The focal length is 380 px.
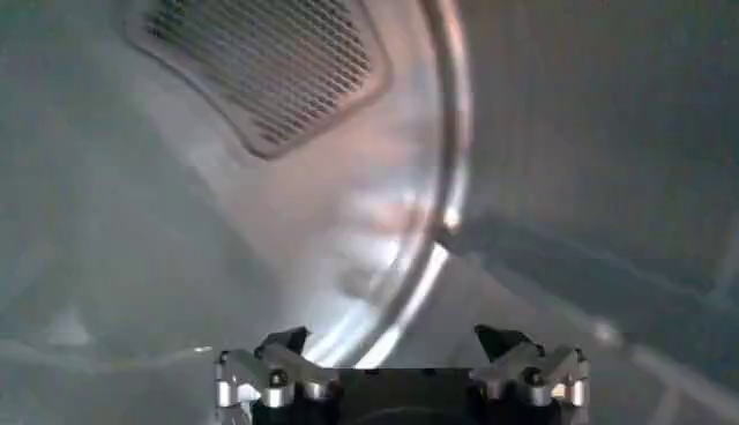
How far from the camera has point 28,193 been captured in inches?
12.22

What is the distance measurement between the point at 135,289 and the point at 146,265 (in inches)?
1.01

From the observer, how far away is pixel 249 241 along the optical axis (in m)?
0.376

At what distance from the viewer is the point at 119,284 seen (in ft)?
1.148

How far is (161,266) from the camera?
1.170ft

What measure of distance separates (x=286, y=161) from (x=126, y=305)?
203 millimetres

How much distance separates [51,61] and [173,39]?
0.295 ft

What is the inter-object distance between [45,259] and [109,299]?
6.0cm

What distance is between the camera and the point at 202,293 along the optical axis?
1.225ft

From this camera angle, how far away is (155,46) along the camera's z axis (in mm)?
311

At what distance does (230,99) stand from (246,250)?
0.466ft

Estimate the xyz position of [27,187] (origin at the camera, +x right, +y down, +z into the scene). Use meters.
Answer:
(-0.281, -0.024, 0.309)

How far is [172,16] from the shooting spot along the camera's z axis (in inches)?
12.13

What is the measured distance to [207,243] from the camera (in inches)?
14.33

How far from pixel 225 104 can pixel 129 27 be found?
90 millimetres

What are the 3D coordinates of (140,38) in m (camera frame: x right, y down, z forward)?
(-0.187, -0.145, 0.307)

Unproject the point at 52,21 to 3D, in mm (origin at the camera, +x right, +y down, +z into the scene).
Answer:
(-238, -147, 284)

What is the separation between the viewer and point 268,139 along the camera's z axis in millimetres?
356
